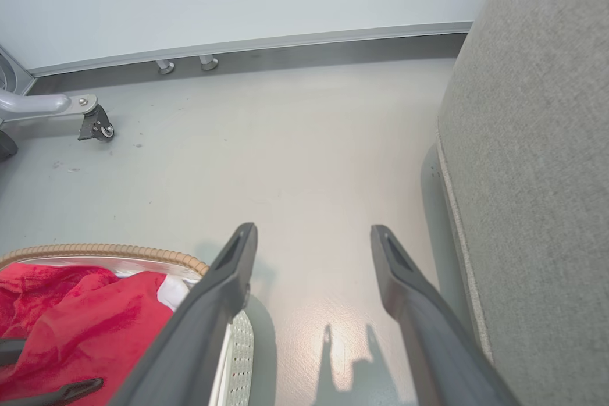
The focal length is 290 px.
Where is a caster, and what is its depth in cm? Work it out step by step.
Location: (96, 124)
Edge pixels: (95, 138), (97, 104)
Apparent span = √((97 − 95)² + (138 − 104)²) = 34 px
Actual span ≈ 6.3 cm
Distance = focal length × actual span / apparent span = 290 × 6.3 / 34 = 53.7 cm
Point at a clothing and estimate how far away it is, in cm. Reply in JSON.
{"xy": [76, 314], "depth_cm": 23.5}
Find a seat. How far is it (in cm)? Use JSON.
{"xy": [570, 174], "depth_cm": 13.7}
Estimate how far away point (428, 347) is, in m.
0.07
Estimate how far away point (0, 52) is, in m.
0.53
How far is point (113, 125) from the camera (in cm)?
57.6
